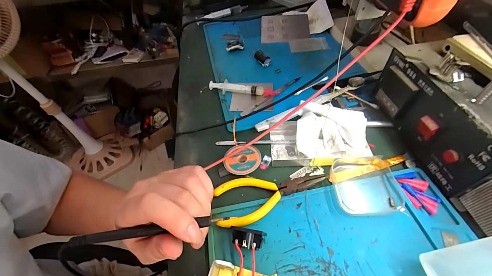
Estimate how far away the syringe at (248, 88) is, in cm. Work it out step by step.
Edges: (208, 87), (279, 92)
True span across the view: about 11.5 cm
Span in pixels = sqrt((279 - 208)^2 + (92 - 87)^2) = 71 px
Focal length: about 220 px
Distance from the camera = focal length * true span / span in pixels = 220 * 11.5 / 71 = 35.6 cm
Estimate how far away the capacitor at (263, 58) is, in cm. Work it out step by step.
Edges: (255, 51), (269, 65)
True span across the view: about 3.6 cm
Span in pixels = sqrt((269 - 255)^2 + (65 - 51)^2) = 20 px
Distance from the camera = focal length * true span / span in pixels = 220 * 3.6 / 20 = 39.6 cm
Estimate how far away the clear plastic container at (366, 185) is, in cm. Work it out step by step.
Edges: (333, 185), (399, 186)
True span across the view: about 7.3 cm
Span in pixels = sqrt((399 - 333)^2 + (186 - 185)^2) = 66 px
Distance from the camera = focal length * true span / span in pixels = 220 * 7.3 / 66 = 24.3 cm
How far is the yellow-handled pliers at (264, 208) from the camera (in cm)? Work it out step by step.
Edges: (221, 184), (324, 179)
True span across the view: about 11.4 cm
Span in pixels = sqrt((324 - 221)^2 + (184 - 179)^2) = 103 px
Distance from the camera = focal length * true span / span in pixels = 220 * 11.4 / 103 = 24.3 cm
